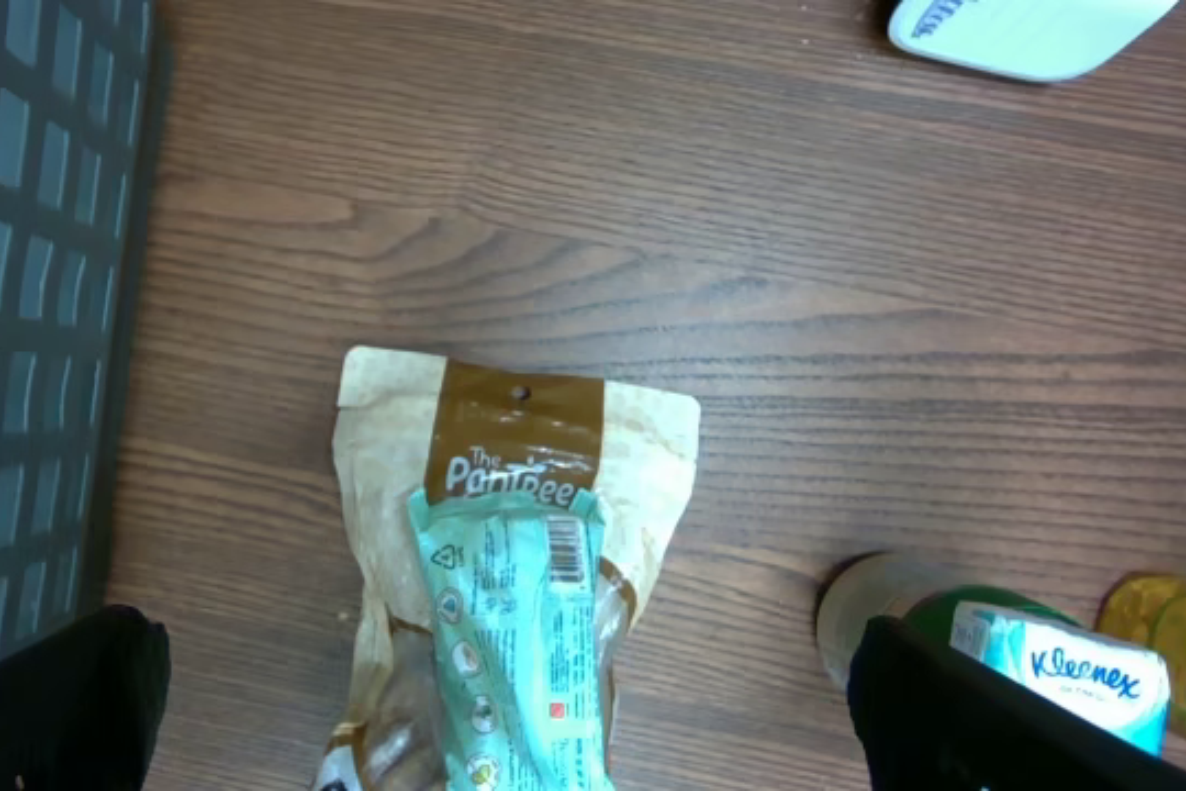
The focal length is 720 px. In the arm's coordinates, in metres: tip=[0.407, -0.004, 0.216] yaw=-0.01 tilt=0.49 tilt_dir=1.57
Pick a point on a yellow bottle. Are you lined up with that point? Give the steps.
Yellow bottle: at (1149, 614)
Where the gripper would land: (500, 501)
Gap right in the picture ≈ 0.268 m
Gap up in the picture ≈ -0.044 m
Picture right, in the arm's axes = (cos(yaw), sin(yaw)) = (cos(-0.01), sin(-0.01)) = (1.000, -0.010)
Picture up, in the arm's axes = (-sin(yaw), cos(yaw)) = (0.010, 1.000)
Move = gap right × picture right + gap up × picture up = 0.268 × (1.000, -0.010) + (-0.044) × (0.010, 1.000) = (0.268, -0.047) m
New position = tip + move = (0.407, -0.004) + (0.268, -0.047) = (0.675, -0.051) m
Length of the move = √(0.268² + (-0.047)²) = 0.272 m
Lined up (within 0.02 m)? 0.272 ≥ 0.02, so no
